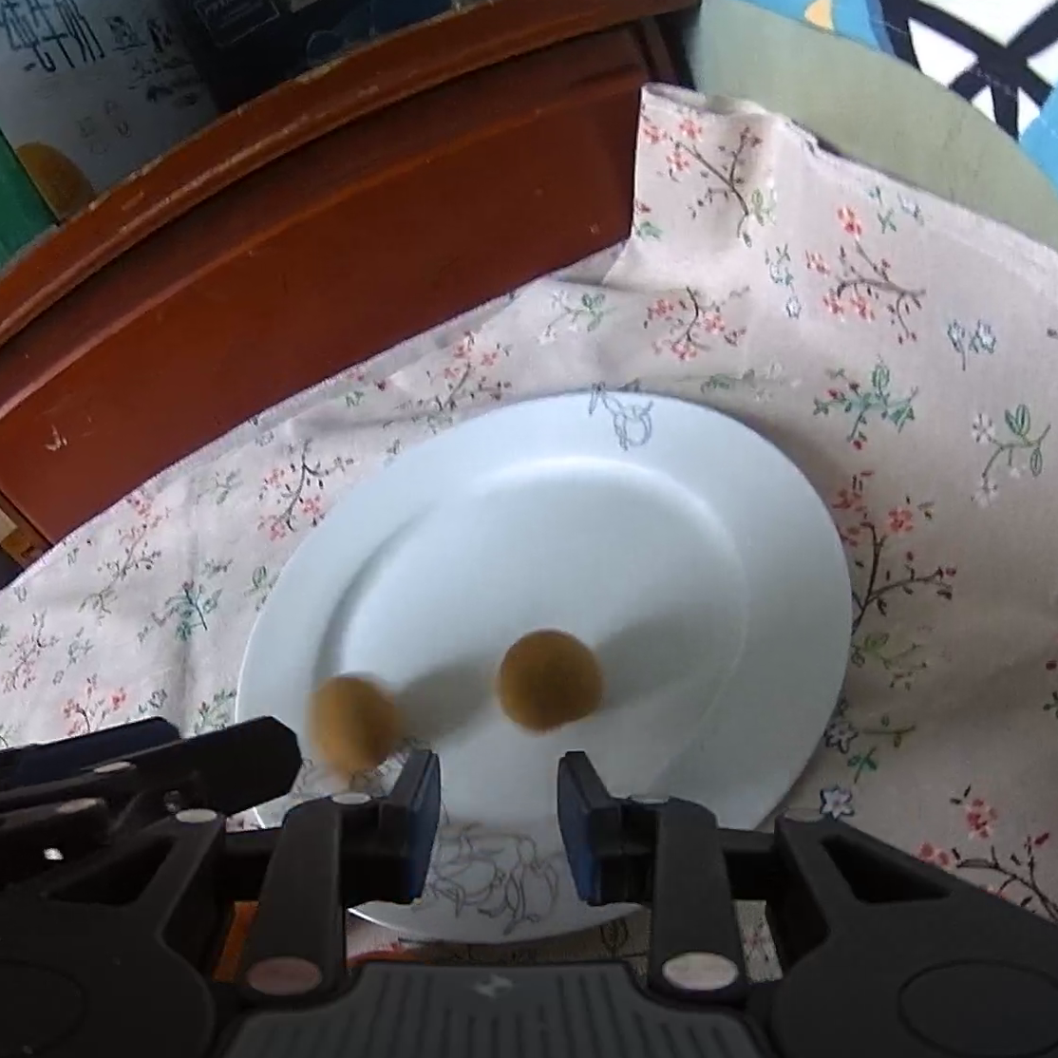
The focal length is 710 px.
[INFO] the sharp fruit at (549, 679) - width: 31mm
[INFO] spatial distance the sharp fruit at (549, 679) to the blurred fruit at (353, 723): 58mm
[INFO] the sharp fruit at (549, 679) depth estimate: 195mm
